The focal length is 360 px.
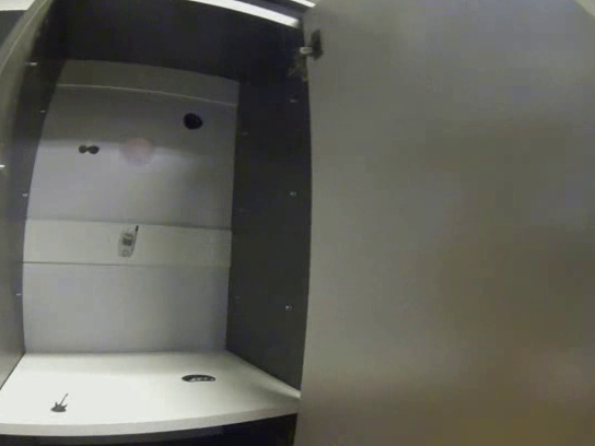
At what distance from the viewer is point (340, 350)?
0.313m

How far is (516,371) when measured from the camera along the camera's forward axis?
0.174 m

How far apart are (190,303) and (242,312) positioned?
10.0cm

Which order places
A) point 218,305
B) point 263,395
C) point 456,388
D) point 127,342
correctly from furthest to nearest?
1. point 218,305
2. point 127,342
3. point 263,395
4. point 456,388

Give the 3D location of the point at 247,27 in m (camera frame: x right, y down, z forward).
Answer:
(-0.058, -0.367, 0.485)

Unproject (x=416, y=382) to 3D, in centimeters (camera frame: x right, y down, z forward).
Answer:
(9.9, 13.3, 23.6)

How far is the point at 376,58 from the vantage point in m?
0.326

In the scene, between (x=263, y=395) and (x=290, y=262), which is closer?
(x=263, y=395)

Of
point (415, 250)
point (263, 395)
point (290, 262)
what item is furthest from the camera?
point (290, 262)

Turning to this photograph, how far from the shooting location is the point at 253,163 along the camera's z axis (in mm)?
577

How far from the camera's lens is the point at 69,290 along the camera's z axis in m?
0.461

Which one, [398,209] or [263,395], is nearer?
[398,209]

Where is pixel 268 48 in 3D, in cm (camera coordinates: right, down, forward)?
(-3.3, -35.7, 55.4)

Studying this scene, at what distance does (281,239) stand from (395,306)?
8.44 inches

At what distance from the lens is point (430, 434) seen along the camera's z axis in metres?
0.208

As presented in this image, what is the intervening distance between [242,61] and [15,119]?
0.431 metres

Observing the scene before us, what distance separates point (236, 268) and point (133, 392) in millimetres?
306

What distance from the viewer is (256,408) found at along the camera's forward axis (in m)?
0.309

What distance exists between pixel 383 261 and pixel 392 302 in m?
0.040

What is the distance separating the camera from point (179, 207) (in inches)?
23.26

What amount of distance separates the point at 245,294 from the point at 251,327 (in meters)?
0.062

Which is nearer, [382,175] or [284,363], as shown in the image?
[382,175]

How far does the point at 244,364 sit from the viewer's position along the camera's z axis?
47.5cm
